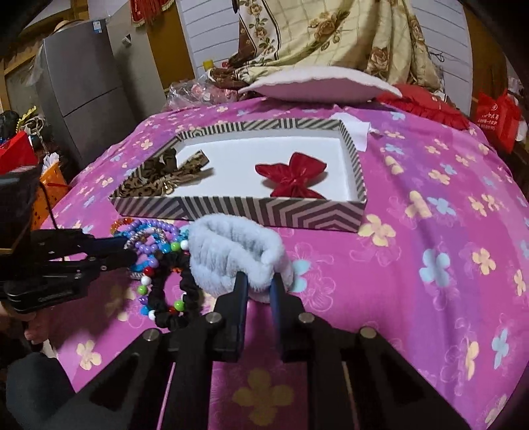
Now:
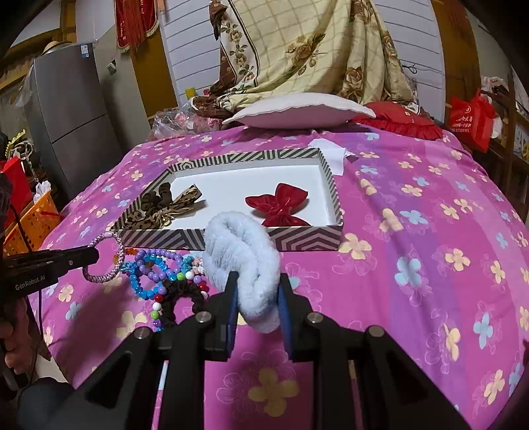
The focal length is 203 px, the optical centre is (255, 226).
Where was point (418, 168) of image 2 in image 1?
[445, 155]
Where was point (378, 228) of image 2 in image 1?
[403, 213]
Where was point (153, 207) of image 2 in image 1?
[156, 174]
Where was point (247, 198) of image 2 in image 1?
[257, 166]
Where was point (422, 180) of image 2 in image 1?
[449, 168]
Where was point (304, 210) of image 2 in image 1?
[321, 183]
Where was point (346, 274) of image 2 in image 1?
[366, 263]
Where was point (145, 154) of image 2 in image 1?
[158, 124]
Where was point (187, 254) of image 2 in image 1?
[185, 227]
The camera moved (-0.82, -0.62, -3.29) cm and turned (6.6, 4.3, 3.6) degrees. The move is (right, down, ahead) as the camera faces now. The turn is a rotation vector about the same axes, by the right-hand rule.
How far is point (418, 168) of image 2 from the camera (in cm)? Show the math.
Match in image 1: (445, 155)
Lens distortion: too large to triangulate
Estimated depth ≈ 32.5 cm
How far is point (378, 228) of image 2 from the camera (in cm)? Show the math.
Match in image 1: (403, 213)
Lens distortion: too large to triangulate
Estimated depth ≈ 22.2 cm
